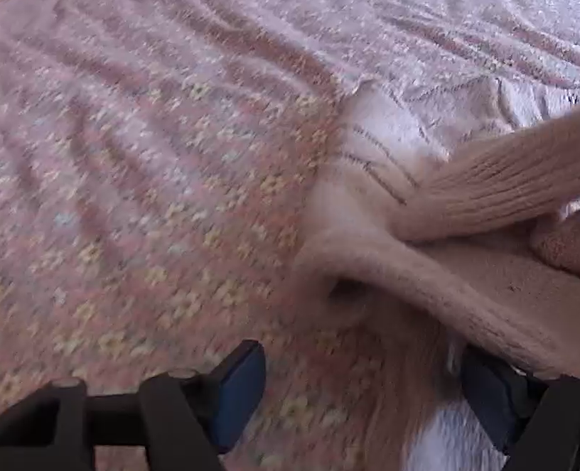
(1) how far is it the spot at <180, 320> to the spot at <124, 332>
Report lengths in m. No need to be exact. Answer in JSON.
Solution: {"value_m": 0.02}
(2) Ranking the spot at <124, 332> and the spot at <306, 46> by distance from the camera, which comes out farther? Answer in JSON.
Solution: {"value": "spot at <306, 46>"}
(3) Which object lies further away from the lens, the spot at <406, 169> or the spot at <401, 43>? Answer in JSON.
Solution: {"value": "spot at <401, 43>"}
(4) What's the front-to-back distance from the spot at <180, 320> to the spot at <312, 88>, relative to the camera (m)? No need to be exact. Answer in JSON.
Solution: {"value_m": 0.13}
